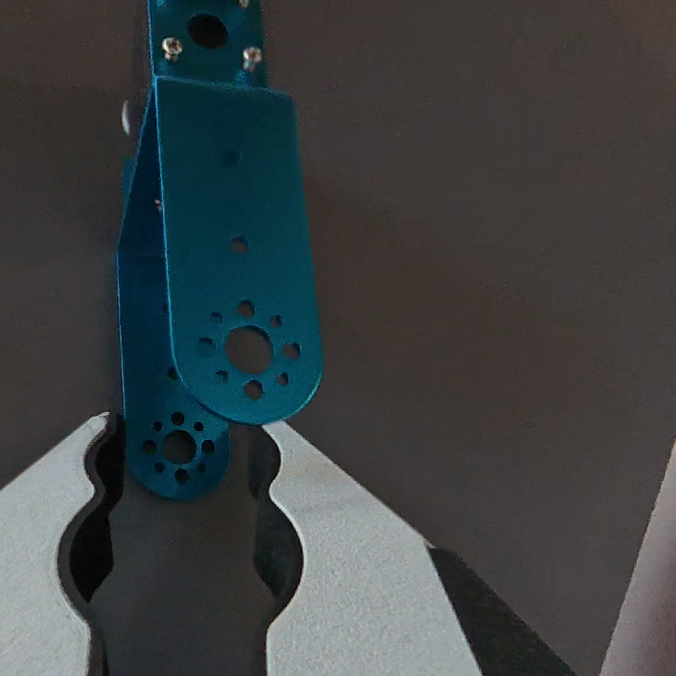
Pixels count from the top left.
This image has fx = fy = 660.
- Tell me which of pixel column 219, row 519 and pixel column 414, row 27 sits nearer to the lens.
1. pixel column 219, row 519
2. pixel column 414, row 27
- 1
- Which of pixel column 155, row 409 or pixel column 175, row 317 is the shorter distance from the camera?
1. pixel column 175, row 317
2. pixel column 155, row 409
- 1
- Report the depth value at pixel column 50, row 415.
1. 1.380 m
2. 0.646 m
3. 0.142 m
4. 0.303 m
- 3
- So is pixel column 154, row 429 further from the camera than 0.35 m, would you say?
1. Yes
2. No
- 2
